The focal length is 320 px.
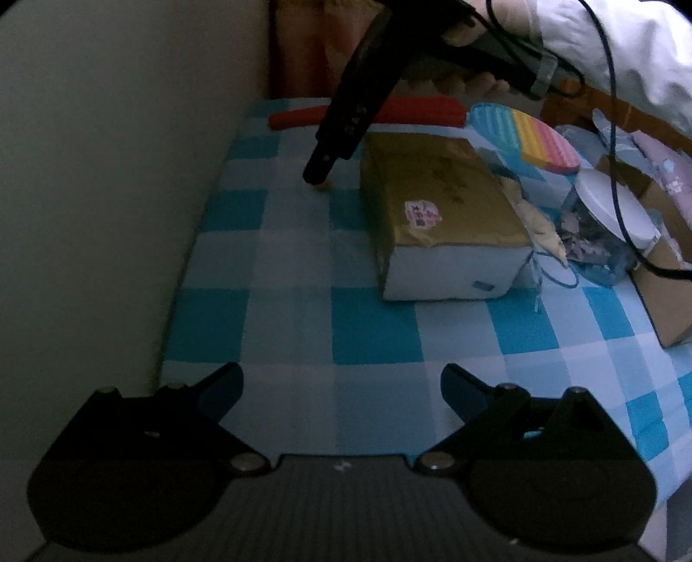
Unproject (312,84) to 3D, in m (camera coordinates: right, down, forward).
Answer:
(-0.056, -0.374, 0.504)

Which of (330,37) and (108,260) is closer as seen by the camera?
(108,260)

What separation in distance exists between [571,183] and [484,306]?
0.956 ft

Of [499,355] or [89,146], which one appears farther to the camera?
[499,355]

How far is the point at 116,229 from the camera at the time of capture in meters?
0.133

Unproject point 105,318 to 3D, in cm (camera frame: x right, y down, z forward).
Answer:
(-11.6, 1.4, 12.6)

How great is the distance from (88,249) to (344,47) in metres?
0.480

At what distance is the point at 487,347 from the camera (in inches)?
7.61

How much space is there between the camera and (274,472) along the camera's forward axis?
5.4 centimetres

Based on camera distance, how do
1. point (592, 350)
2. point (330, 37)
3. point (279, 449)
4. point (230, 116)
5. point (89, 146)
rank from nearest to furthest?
1. point (89, 146)
2. point (279, 449)
3. point (592, 350)
4. point (230, 116)
5. point (330, 37)

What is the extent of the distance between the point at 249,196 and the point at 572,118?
1167mm

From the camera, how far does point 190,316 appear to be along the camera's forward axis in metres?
0.196

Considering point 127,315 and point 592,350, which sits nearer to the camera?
point 127,315

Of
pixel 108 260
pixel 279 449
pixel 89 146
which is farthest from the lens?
pixel 279 449

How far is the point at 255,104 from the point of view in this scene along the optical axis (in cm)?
39.9

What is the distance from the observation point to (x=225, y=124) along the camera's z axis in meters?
0.292

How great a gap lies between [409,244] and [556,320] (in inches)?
5.63

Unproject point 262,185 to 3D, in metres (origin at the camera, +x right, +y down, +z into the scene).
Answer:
(-0.075, -0.096, 0.281)

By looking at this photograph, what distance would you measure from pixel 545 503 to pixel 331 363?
15.1 cm

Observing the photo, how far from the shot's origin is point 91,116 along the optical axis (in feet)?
0.314

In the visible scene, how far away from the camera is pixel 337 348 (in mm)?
189

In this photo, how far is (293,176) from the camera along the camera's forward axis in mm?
290

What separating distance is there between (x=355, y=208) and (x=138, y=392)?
0.214 m
